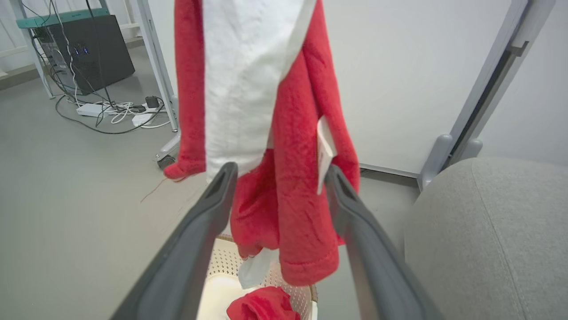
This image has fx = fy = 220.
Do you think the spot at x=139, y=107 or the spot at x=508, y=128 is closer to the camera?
The spot at x=508, y=128 sits closer.

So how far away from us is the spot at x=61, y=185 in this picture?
78.2 cm or so.

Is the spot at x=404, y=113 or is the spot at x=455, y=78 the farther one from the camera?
The spot at x=404, y=113 is the farther one.

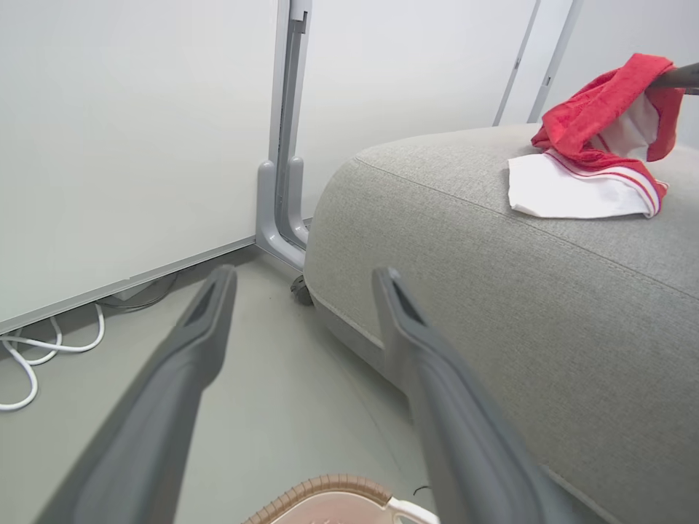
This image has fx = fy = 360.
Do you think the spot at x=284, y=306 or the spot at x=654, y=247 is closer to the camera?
The spot at x=654, y=247 sits closer.

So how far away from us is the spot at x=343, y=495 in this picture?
29.5 cm or so.

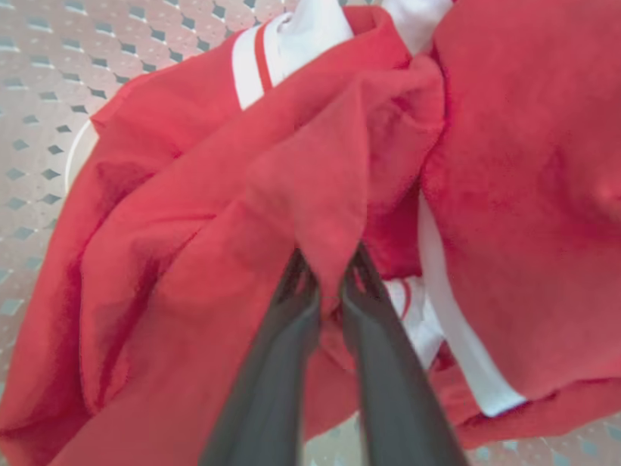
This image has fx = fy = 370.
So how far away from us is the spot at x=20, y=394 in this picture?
13.0 cm or so.

